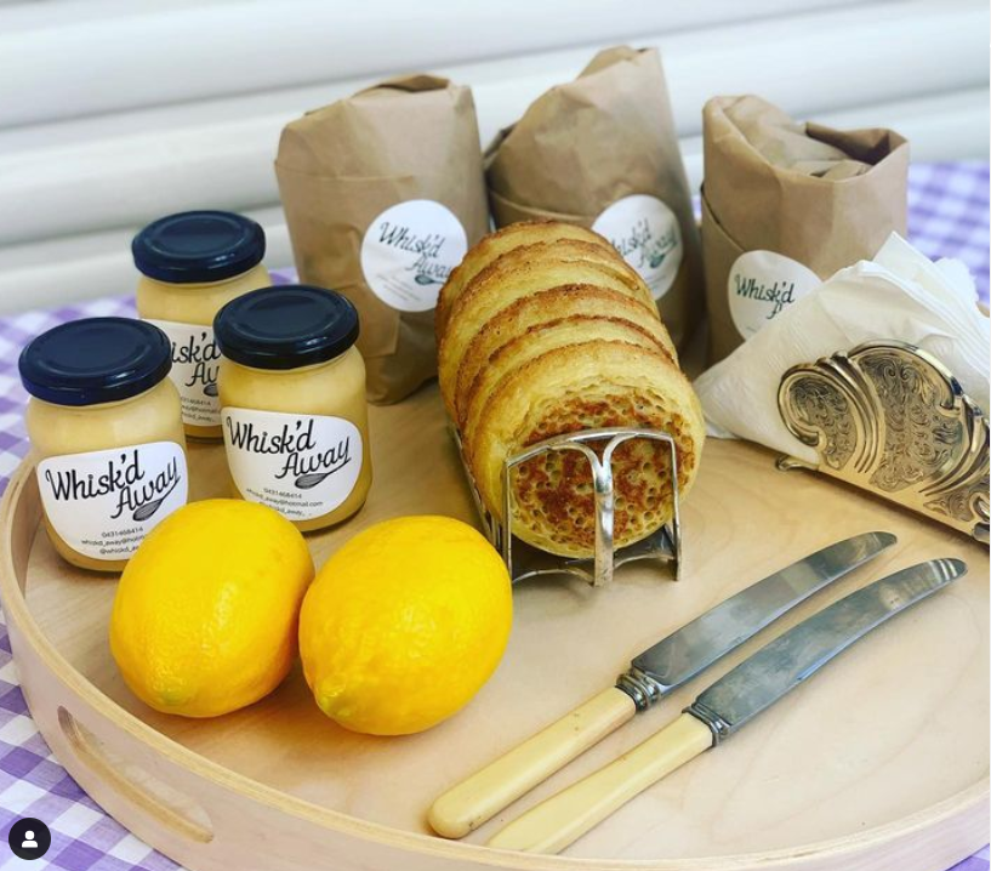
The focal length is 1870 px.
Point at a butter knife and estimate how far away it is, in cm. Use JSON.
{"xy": [725, 709], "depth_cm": 65.9}
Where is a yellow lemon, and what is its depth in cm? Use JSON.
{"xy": [404, 624], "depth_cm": 62.6}
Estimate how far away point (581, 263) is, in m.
0.763
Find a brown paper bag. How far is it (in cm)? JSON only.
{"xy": [387, 214], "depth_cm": 83.0}
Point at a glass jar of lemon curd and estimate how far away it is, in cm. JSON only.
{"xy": [103, 437], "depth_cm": 70.2}
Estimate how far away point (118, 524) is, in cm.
71.8
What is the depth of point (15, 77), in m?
0.970
